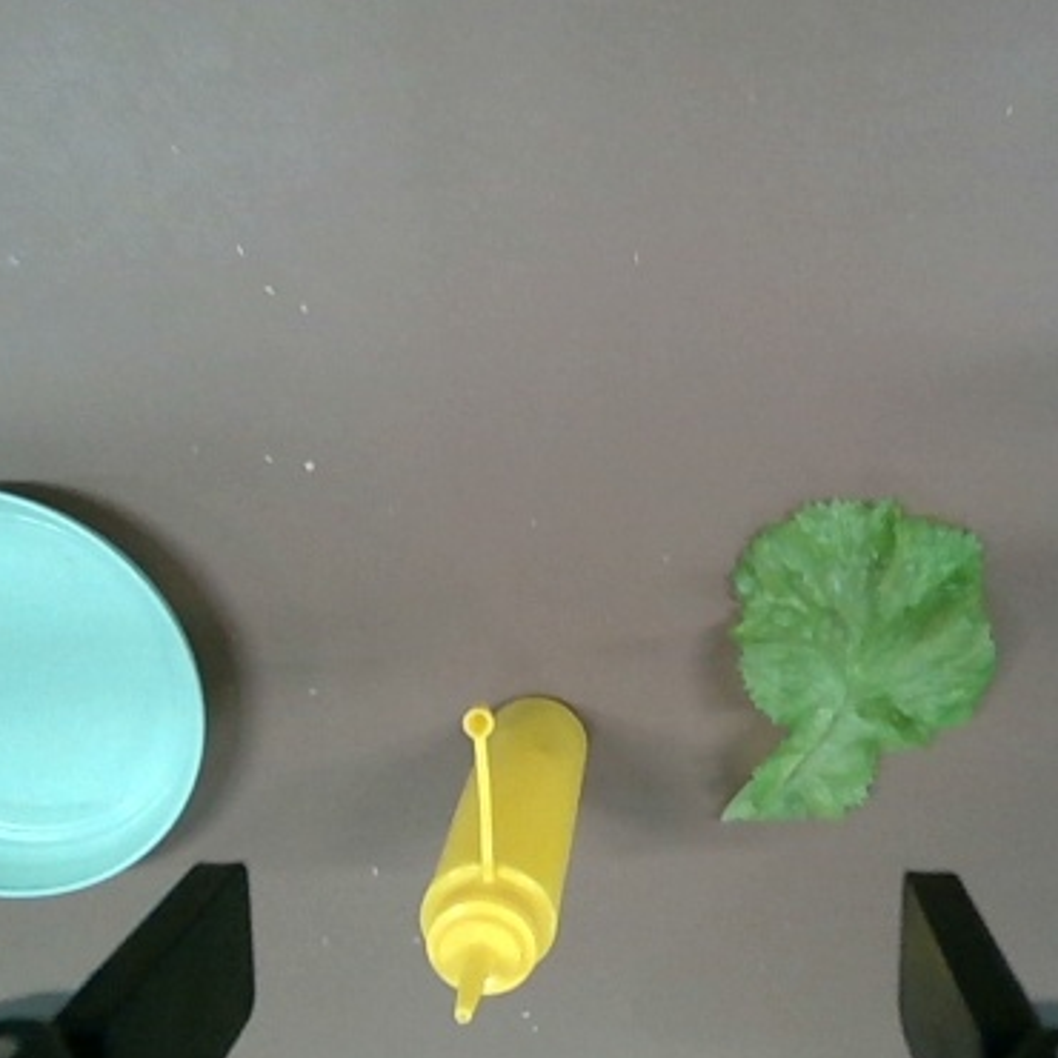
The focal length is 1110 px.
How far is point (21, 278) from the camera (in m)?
0.47
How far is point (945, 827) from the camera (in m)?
0.52
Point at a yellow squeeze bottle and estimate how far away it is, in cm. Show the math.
Pixel: (496, 890)
Edges: (443, 849), (564, 871)
Size in the image = √((564 - 443)² + (871 - 849)²) = 123 px
Actual size ≈ 4.5 cm
Depth = focal length · actual size / size in the image = 1110 · 4.5 / 123 = 40.6 cm
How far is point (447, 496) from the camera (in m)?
0.49
